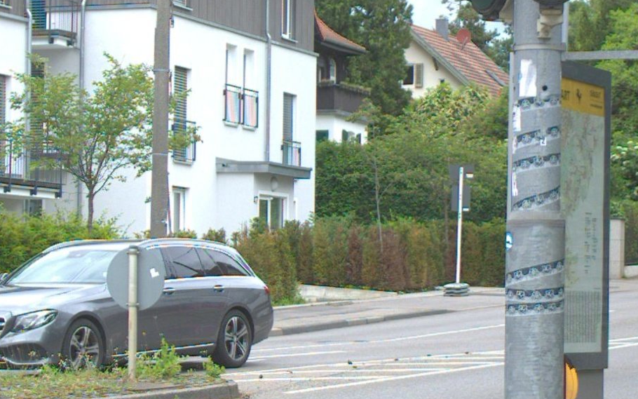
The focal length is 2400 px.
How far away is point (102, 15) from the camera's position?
59.6 metres

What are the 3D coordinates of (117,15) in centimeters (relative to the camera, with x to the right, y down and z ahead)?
(-499, -452, 5944)

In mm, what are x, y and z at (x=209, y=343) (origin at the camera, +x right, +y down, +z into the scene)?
(-1187, 1559, 26087)

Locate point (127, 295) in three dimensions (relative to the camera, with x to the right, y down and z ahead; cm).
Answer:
(-181, 90, 2260)

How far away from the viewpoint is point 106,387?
68.8 ft

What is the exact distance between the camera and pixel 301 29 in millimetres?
67620

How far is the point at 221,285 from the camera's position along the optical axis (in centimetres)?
2672

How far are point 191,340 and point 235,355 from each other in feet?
4.27

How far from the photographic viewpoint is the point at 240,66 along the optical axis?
6312 cm

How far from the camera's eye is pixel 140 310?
22379 millimetres

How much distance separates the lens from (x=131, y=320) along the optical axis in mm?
25048

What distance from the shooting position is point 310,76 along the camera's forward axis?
6807 cm

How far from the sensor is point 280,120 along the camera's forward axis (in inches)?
2590
